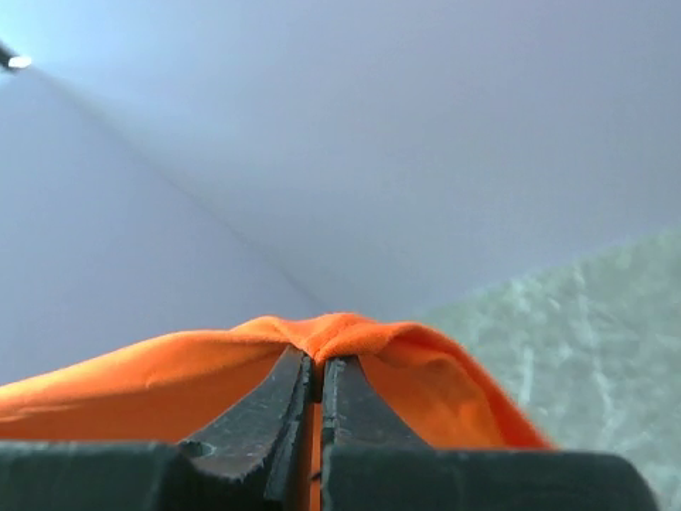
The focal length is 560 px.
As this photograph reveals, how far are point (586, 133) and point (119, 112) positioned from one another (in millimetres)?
805

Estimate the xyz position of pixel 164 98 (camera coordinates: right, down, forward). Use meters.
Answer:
(-0.305, -0.273, 0.977)

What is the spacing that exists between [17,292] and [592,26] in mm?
917

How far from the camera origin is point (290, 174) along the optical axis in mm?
1013

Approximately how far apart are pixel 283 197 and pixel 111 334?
398mm

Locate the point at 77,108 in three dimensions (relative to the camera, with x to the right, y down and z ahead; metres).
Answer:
(-0.499, -0.278, 1.061)

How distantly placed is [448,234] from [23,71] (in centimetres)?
82.2

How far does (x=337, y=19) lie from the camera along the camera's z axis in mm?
765

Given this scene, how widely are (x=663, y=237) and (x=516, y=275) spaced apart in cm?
25.6

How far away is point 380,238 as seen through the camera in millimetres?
1062

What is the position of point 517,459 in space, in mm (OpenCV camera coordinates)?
(11, 12, 33)

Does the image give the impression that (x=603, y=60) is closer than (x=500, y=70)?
Yes

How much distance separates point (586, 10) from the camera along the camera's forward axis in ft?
2.145

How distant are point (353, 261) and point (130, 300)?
435 mm

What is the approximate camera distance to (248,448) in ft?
0.242

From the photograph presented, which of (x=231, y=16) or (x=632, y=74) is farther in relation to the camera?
(x=231, y=16)

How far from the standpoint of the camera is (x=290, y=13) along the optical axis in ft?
2.560

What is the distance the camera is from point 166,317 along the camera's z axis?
1.048 m

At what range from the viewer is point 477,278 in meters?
1.056

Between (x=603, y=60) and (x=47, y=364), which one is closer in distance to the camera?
(x=603, y=60)

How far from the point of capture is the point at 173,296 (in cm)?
107.1

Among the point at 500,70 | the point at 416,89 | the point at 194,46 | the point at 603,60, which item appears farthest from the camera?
the point at 194,46

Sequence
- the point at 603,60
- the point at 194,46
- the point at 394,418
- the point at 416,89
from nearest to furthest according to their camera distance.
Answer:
the point at 394,418 < the point at 603,60 < the point at 416,89 < the point at 194,46
